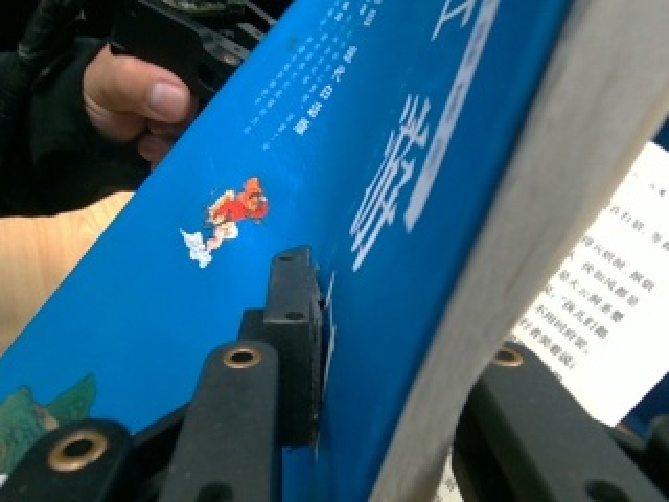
Point (32, 289) is it farther from camera than point (214, 369)?
Yes.

So is point (203, 151) further from the camera than 10 cm, would you say?
Yes.

Using depth, how far is point (32, 289) from point (333, 350)? (Unit: cm) A rough figure will do.
38

Now find how far point (19, 323) is from point (88, 93). (Unit: cm) A rough figure will do.
21

how much farther is point (19, 323) compared to point (88, 93)
(Unit: cm) A rough figure will do.
12

how far away is point (264, 467) from the camera in this shot
(Unit: cm) A rough figure will do.
5

